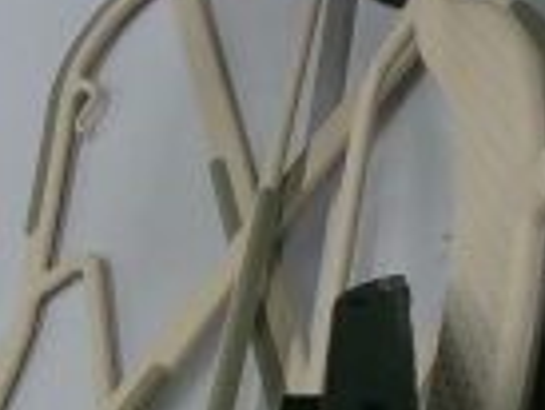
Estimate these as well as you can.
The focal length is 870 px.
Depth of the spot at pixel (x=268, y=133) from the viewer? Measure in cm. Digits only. 27.2
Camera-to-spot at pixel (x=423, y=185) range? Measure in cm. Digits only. 22.1
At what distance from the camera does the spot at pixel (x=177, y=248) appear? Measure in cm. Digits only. 26.5
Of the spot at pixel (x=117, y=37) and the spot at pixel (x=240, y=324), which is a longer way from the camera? spot at pixel (x=117, y=37)
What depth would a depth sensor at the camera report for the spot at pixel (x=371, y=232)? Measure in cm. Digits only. 22.2
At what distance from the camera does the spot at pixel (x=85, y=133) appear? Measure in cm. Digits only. 33.7
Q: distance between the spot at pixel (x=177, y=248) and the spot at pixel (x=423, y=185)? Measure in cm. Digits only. 8.2
